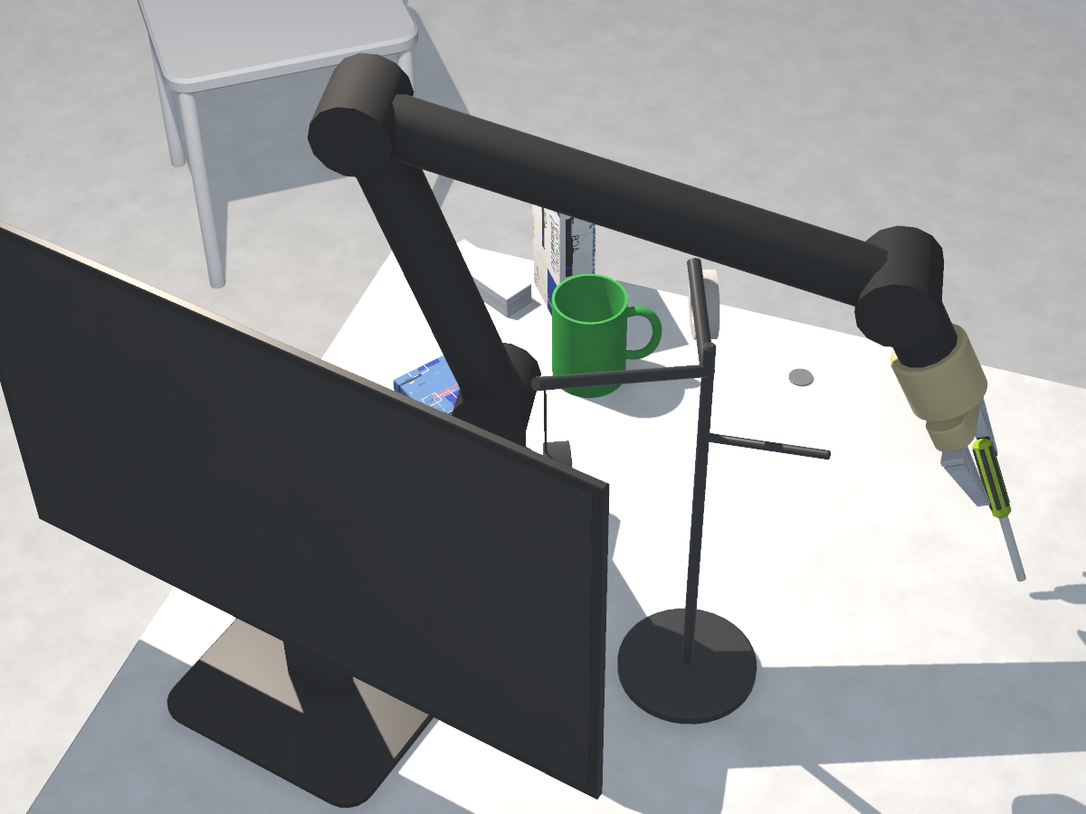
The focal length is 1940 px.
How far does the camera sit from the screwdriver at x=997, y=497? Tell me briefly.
Depth: 181 centimeters.
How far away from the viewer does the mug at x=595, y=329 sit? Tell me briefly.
197 centimeters, roughly.
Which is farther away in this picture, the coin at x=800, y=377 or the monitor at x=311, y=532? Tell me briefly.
I'd go with the coin.
